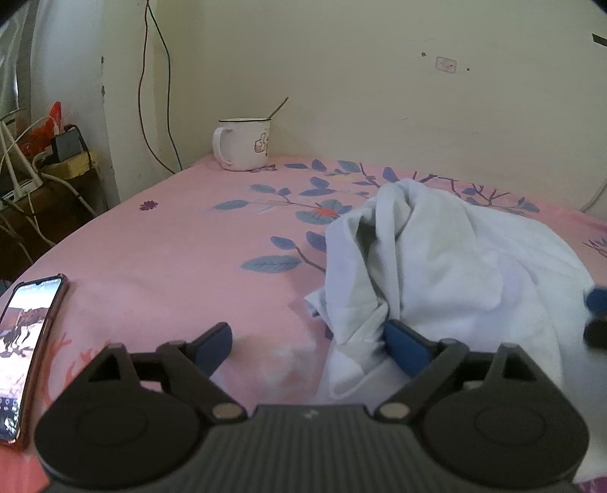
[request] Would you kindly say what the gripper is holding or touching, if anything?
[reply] One of the gripper's fingertips appears to be pressed against the white cloth.
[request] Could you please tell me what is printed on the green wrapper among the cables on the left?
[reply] The wrapper there is red, not green.
[request] If I drew a straight line from the white mug near [243, 144] to the spot at pixel [394, 28], how long would it be in cm? Digits only.
[reply] 32.1
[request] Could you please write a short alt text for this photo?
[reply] A robot gripper faces a crumpled cloth on a flowery surface, with a phone and a mug nearby.
[request] depth of the spot at pixel [230, 88]
In cm, please. Digits only.
[reply] 44.9
[request] camera to the pink flowered bedsheet near [190, 243] distance pls
In cm, please. Digits only.
[reply] 24.3
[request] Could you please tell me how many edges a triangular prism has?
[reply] Nine edges
